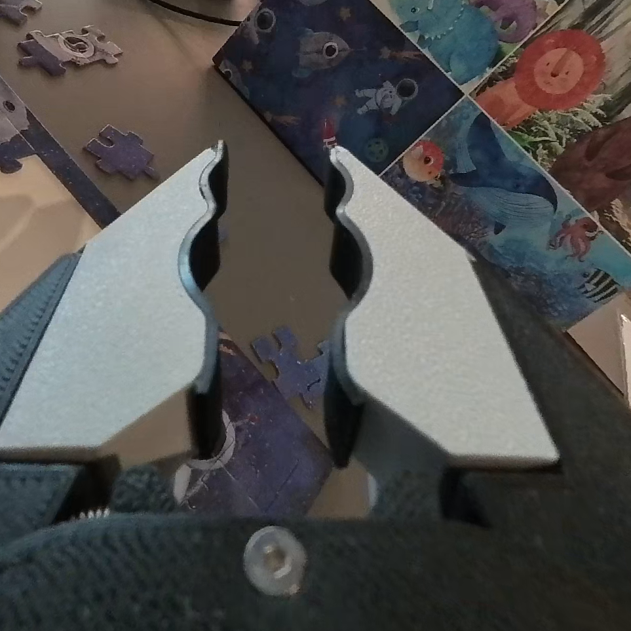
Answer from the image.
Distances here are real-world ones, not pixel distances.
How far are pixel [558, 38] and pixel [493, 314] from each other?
Approximately 293 millimeters
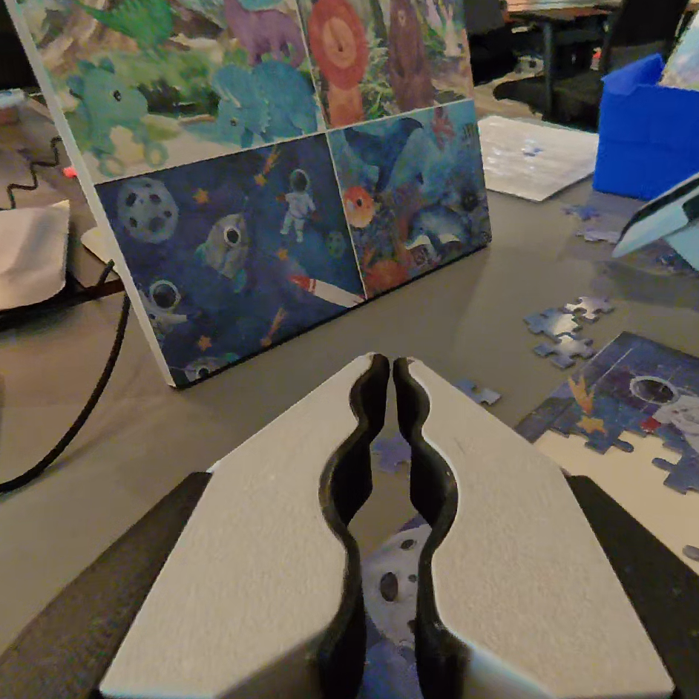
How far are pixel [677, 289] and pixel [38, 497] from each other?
Approximately 435 millimeters
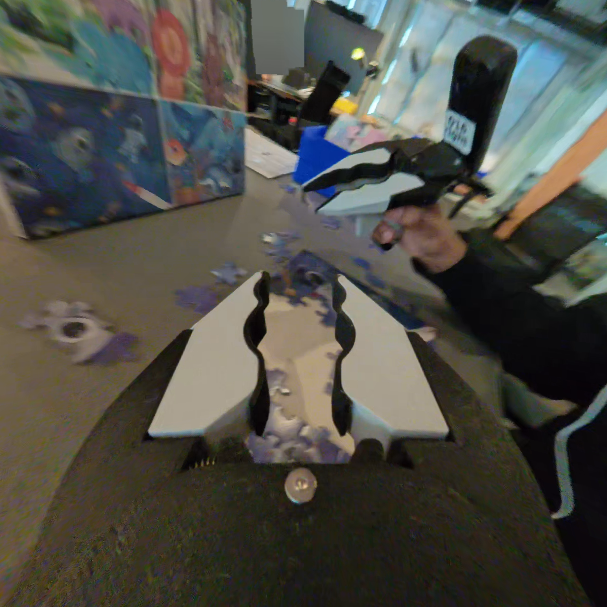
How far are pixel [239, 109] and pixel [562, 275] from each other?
Approximately 5329 millimeters
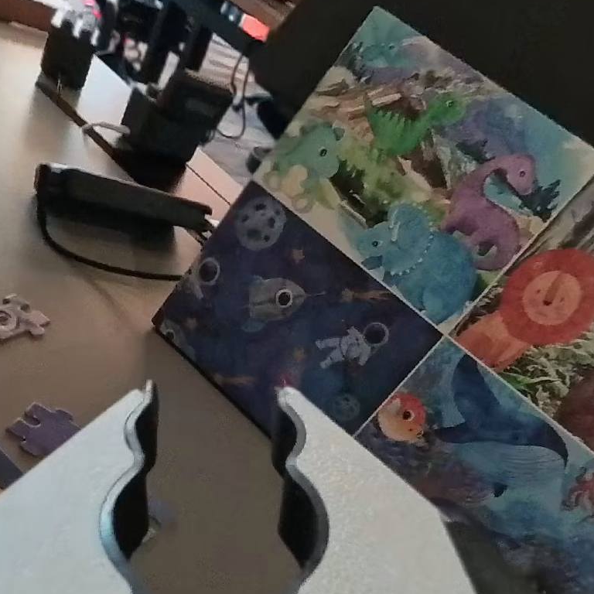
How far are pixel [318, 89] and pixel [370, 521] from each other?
Approximately 343 millimeters
